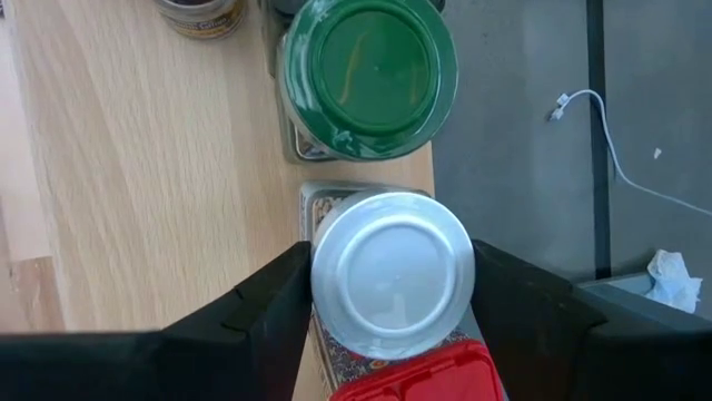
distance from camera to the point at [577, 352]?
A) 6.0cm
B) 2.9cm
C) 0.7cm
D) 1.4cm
A)
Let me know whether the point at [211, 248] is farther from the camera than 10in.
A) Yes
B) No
B)
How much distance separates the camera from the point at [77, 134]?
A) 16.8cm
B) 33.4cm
A)
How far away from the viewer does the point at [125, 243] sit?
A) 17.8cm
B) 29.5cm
A)
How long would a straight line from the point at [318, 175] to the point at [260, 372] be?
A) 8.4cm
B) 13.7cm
B)
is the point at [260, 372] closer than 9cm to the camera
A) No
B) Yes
B)
